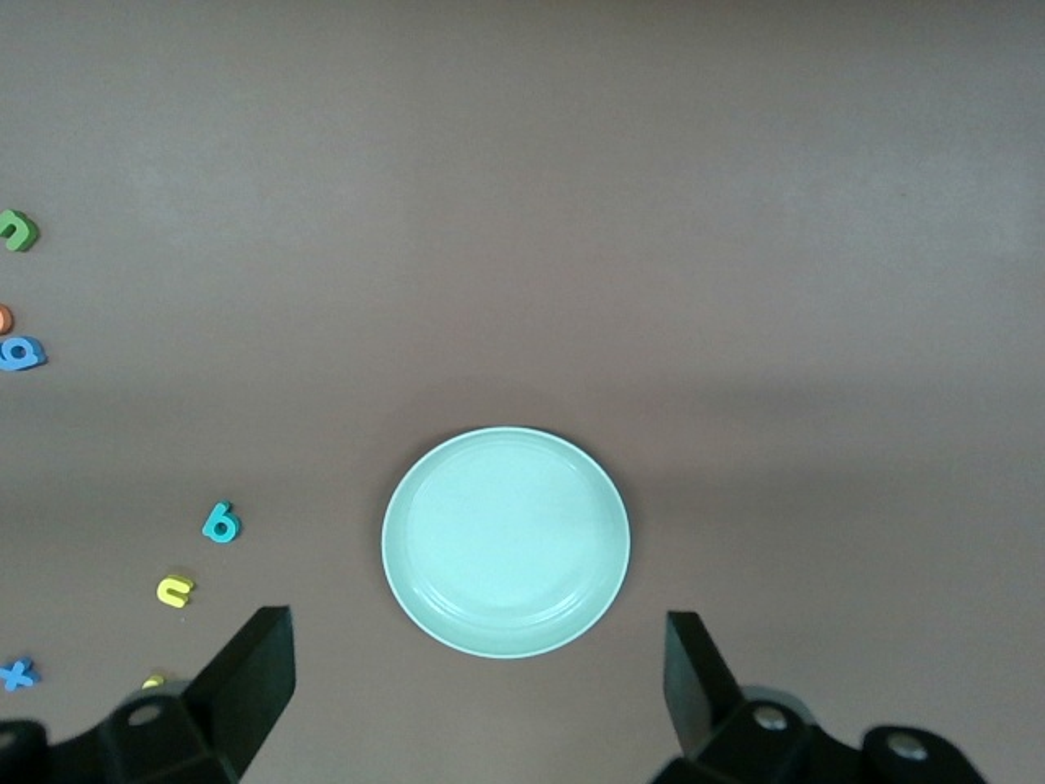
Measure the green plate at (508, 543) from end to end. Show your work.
Physical size ~ 19.9 cm
Opposite edges: (381, 543), (631, 543)
Size in pixels = 631 - 381 = 250 px
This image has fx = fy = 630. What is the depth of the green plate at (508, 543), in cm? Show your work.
Distance = focal length * physical size / size in pixels = 630 * 19.9 / 250 = 50.1 cm
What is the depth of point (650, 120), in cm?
46.7
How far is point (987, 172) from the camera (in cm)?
48.0
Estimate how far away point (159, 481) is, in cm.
51.1
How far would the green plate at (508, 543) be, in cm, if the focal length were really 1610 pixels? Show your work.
Distance = focal length * physical size / size in pixels = 1610 * 19.9 / 250 = 128.2 cm
